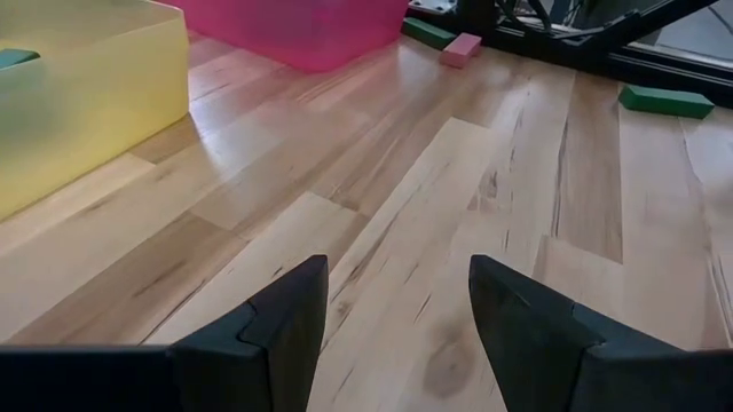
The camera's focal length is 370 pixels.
Operator: Estimate the distance between the camera and the spot at [487, 377]. (Unit: centimetres) Digits only.
Robot: 14.8
Operator: Estimate the distance between the camera and the spot at [540, 126]. (Unit: centimetres) Digits only.
Robot: 31.0
Operator: Estimate the distance between the camera and the spot at [569, 324]. (Unit: centimetres) Digits only.
Robot: 6.6
Operator: Estimate the distance between the camera and the spot at [572, 211]. (Unit: centimetres) Digits only.
Robot: 23.1
Operator: Estimate the distance between the camera and the spot at [244, 324]. (Unit: centimetres) Digits only.
Robot: 6.5
Operator: Estimate the distance between the camera and the spot at [217, 263]. (Unit: centimetres) Digits only.
Robot: 17.6
Operator: What's the z-distance of the spot at [401, 21] from the camera? (Unit: centimetres) Digits only.
Robot: 42.6
Operator: Estimate the distance that separates the spot at [401, 21] and the spot at [569, 324]. (Unit: centimetres) Digits only.
Robot: 43.1
